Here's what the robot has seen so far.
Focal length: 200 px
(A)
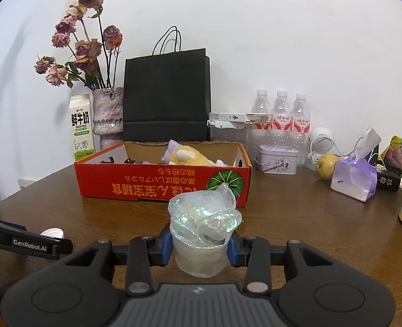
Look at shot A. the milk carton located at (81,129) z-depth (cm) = 56
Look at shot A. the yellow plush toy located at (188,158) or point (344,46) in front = yellow plush toy located at (188,158)
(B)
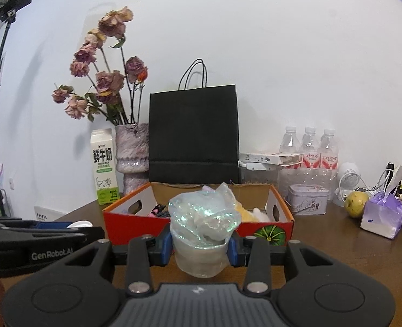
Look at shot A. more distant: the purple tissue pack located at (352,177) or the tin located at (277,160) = tin
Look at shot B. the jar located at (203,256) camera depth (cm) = 11
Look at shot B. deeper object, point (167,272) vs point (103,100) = point (103,100)
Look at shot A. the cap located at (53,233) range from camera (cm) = 21
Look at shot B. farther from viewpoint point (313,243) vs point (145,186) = point (145,186)
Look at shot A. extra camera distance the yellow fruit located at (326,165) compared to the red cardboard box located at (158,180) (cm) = 11
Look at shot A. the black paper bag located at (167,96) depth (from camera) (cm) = 54
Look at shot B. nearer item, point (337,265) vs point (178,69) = point (337,265)
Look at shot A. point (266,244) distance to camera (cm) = 9
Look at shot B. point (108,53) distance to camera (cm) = 69
